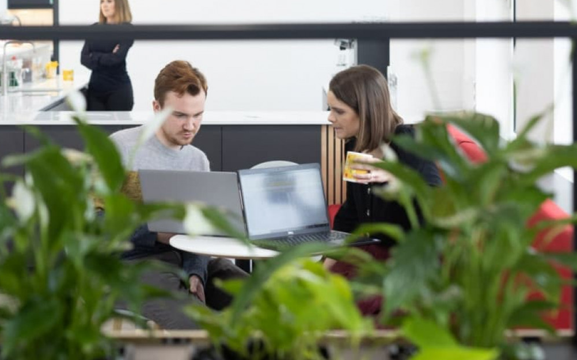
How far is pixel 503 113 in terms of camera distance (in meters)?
5.93

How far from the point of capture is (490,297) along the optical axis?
4.24 ft

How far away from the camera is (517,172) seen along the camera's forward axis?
1.33 m

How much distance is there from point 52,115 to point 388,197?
451 centimetres

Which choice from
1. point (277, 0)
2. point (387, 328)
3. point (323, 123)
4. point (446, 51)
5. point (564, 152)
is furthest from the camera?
point (277, 0)

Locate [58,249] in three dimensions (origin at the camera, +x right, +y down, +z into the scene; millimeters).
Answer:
(-274, 83, 1293)

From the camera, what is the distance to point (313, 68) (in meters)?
11.0

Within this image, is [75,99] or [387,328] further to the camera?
[387,328]

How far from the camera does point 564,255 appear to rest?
130cm

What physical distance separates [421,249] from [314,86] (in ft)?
32.4

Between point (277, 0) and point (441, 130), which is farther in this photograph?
point (277, 0)

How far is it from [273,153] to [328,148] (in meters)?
0.28

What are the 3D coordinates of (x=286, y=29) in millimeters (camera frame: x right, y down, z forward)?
(-2, -181, 1310)

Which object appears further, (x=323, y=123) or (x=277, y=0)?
(x=277, y=0)

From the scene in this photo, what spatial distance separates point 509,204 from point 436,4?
644 centimetres

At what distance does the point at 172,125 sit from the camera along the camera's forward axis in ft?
12.7

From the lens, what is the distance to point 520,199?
1.29 metres

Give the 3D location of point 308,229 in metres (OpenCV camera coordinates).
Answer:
(0.07, 0.17, 3.70)

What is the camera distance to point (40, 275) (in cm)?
129

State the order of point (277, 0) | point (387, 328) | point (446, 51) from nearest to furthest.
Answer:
point (387, 328)
point (446, 51)
point (277, 0)

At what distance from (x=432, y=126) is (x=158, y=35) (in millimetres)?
350

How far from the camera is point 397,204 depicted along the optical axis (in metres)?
3.50

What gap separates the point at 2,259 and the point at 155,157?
270 cm
